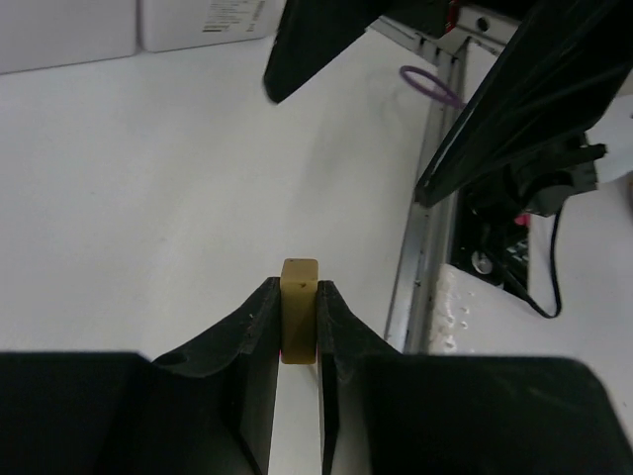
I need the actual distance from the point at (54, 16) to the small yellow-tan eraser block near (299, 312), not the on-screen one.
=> ~32.9cm
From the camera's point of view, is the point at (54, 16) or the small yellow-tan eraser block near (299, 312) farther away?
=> the point at (54, 16)
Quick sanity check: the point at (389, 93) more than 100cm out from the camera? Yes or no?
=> no
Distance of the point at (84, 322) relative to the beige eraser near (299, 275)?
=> ~22.7cm
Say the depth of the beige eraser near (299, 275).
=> ~13.2cm
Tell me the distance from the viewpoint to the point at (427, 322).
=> ~40.0cm
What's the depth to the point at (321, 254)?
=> ~37.7cm
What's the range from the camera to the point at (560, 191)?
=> ~36.6cm
